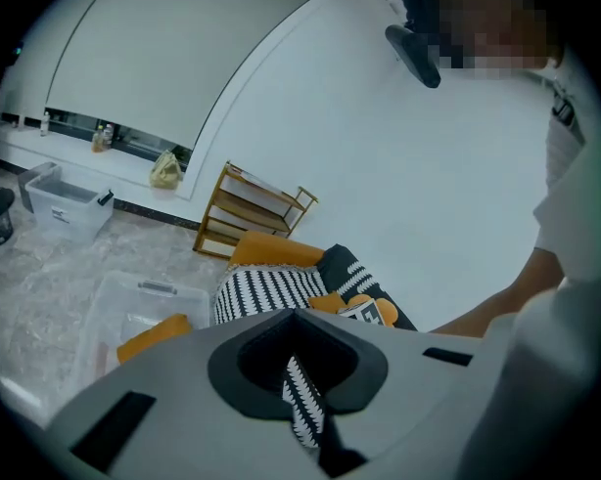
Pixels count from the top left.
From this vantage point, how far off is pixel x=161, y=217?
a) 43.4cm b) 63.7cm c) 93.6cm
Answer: c) 93.6cm
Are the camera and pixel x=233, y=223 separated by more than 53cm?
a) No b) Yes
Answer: b) Yes
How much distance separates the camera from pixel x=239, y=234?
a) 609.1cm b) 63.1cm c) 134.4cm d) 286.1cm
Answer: c) 134.4cm
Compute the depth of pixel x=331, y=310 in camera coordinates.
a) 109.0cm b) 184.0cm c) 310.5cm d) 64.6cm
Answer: d) 64.6cm
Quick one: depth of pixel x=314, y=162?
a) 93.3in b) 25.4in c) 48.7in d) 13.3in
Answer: c) 48.7in
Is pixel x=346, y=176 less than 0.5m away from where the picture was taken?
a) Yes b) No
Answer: b) No
